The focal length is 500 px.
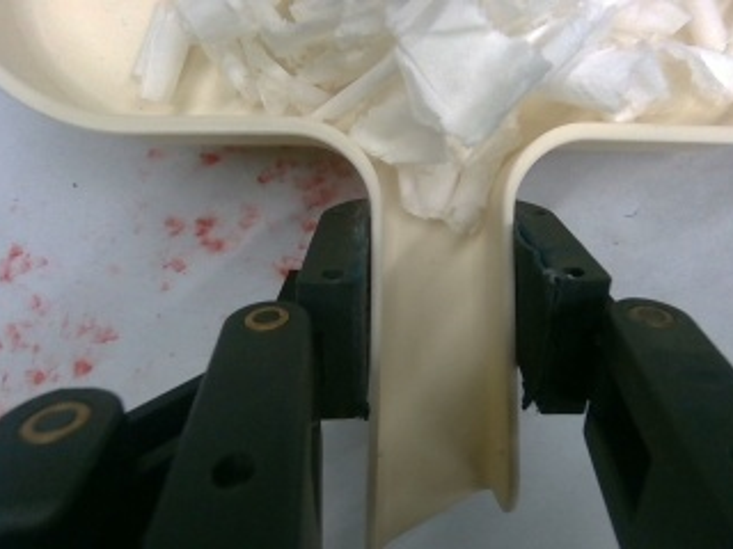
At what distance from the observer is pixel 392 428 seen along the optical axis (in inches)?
3.74

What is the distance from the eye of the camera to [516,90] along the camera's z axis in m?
0.076

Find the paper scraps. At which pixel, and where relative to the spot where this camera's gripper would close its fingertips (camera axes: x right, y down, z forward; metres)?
(461, 69), offset (0.001, -0.027, -0.031)

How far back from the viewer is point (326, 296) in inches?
2.58

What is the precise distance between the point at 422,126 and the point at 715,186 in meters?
0.081

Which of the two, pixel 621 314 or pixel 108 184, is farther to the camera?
pixel 108 184

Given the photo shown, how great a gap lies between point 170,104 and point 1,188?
0.158 ft

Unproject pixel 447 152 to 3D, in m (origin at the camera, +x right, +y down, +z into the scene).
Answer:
(0.014, -0.020, 0.082)

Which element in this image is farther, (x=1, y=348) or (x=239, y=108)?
(x=1, y=348)

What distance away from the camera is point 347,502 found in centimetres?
12.2

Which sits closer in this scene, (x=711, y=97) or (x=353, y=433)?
(x=711, y=97)

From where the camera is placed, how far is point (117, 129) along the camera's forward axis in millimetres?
82

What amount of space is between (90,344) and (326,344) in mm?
77

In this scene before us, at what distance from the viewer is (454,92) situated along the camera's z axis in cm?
7.6

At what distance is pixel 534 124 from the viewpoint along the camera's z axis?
0.290 ft

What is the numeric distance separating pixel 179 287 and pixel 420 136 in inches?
2.63

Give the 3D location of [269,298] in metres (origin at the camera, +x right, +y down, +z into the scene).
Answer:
(-0.022, 0.006, 0.117)

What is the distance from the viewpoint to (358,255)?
72mm
